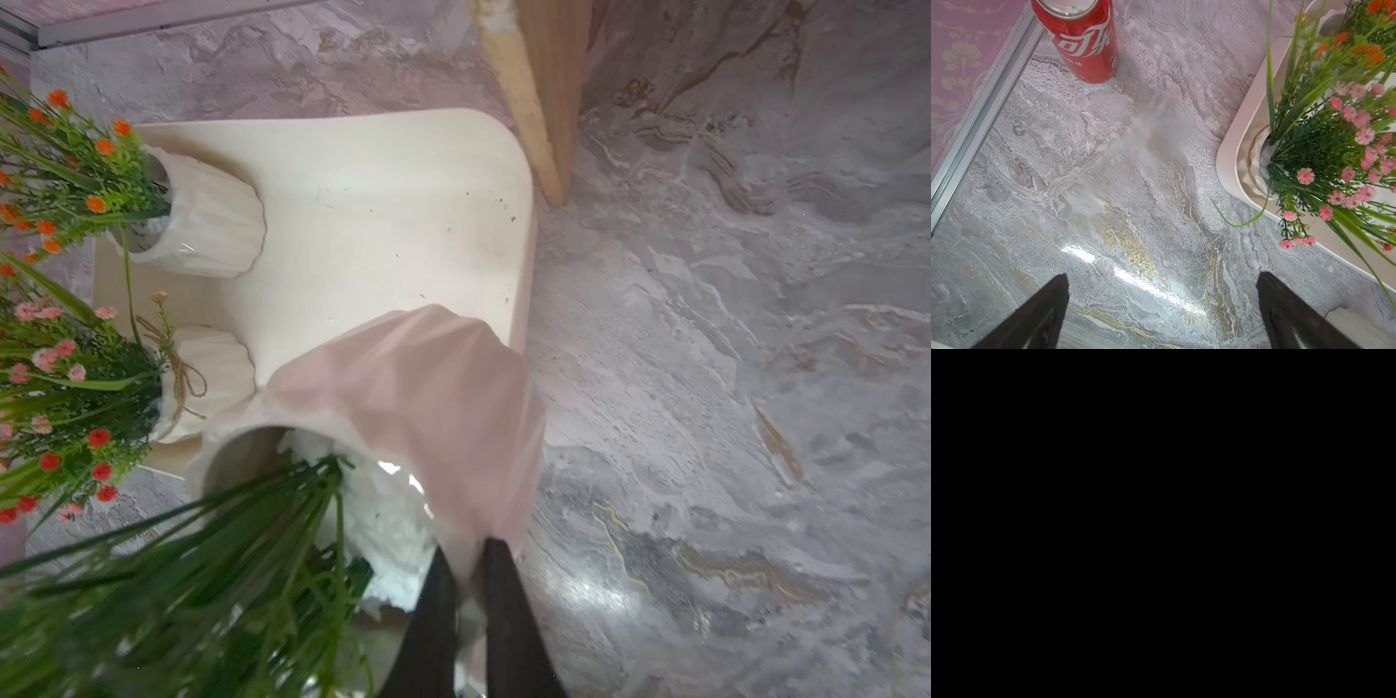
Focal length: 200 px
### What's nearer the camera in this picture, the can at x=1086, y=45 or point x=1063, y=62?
Looks like the can at x=1086, y=45.

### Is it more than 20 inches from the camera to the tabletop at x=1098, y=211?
no

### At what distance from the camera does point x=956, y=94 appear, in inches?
The camera is 9.5 inches from point x=956, y=94.

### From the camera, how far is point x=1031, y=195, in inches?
10.0 inches.

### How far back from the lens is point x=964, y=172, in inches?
About 9.5 inches.

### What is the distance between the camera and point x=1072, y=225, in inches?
Estimated at 10.3 inches.

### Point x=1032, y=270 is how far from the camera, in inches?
10.1 inches.

